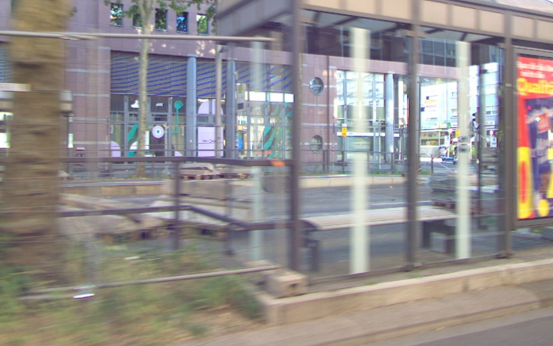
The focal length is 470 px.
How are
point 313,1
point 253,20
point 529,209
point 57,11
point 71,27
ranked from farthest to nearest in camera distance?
point 529,209 > point 253,20 > point 313,1 > point 57,11 > point 71,27

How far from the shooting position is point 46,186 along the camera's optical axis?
328 cm

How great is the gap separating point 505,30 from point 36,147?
15.7 feet

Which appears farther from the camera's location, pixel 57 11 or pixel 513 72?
pixel 513 72

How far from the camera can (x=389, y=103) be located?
38.1m

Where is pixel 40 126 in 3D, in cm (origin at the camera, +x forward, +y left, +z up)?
(326, 173, 32)

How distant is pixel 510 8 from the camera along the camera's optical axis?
5.27m

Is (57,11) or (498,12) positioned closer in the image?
(57,11)

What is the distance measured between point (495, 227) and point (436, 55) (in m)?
2.84

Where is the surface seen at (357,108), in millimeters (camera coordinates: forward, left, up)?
(4311, -712, 562)

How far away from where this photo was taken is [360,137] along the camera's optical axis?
4.29 metres

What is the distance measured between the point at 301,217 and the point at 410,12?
353cm

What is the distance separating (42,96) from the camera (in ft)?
10.8

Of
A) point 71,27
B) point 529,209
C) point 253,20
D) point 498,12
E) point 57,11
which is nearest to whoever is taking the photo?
point 71,27

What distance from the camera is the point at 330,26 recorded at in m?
6.04

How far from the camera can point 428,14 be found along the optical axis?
4.64 m

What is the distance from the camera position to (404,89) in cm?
459

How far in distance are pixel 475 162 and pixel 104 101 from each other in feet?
71.4

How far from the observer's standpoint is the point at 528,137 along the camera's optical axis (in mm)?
5490

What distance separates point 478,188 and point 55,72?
676cm

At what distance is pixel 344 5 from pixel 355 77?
24.3 inches

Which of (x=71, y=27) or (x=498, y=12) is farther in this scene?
(x=498, y=12)

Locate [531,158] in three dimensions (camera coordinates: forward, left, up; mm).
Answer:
(5555, -2743, 164)
